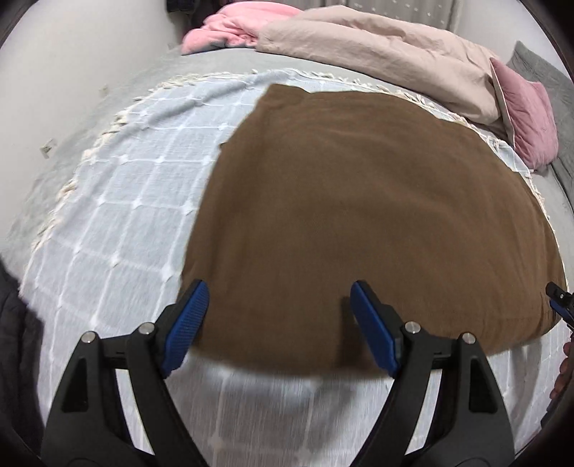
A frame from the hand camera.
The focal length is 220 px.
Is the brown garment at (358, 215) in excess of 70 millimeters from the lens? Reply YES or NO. YES
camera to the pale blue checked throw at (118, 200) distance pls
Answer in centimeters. Looks like 20.5 centimeters.
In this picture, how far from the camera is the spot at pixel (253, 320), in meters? Close to 0.125 meters.
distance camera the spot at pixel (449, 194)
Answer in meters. Depth: 0.174 meters.
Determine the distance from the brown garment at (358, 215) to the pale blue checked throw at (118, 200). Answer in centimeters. Best guess: 25.2 centimeters.
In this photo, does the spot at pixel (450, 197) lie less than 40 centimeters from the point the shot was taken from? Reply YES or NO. YES
